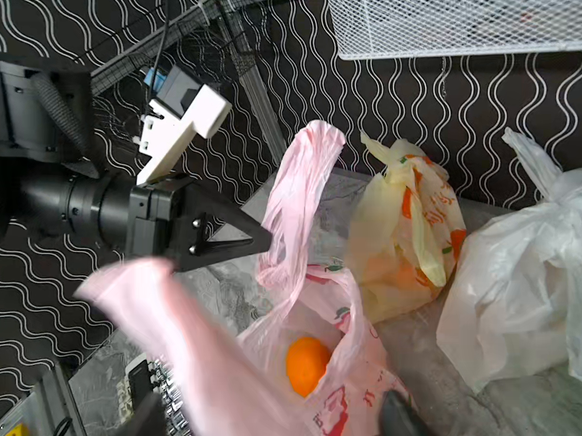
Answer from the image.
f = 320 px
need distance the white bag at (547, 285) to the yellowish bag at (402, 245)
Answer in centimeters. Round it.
Straight line: 16cm.
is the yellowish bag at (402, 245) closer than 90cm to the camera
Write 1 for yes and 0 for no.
1
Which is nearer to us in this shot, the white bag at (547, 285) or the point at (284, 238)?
Closer: the point at (284, 238)
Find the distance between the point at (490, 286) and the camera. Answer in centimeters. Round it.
It's about 35cm away.
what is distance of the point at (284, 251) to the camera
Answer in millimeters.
Roughly 271mm from the viewpoint.
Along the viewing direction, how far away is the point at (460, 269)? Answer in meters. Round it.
Estimated at 0.38m.
